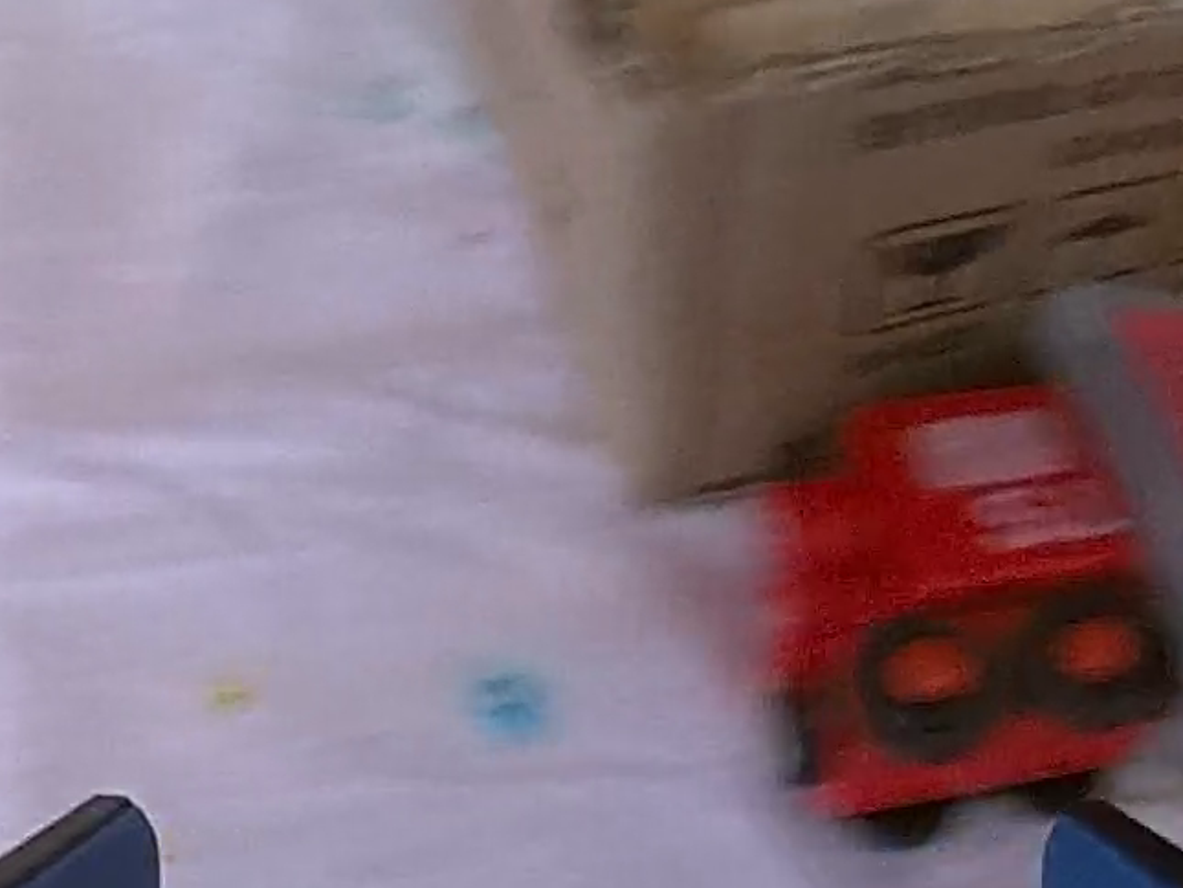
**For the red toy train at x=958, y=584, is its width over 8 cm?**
No.

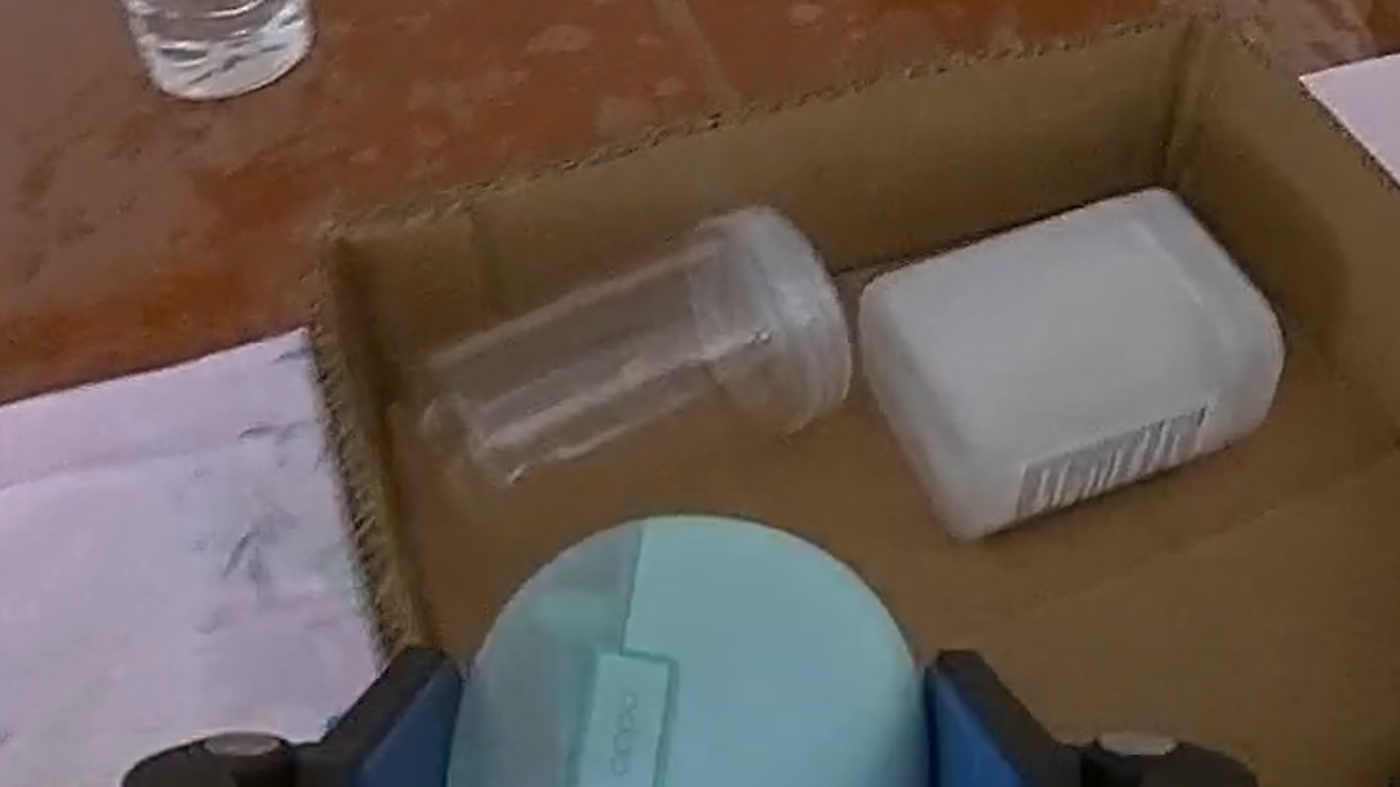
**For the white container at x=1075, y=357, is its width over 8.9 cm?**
No.

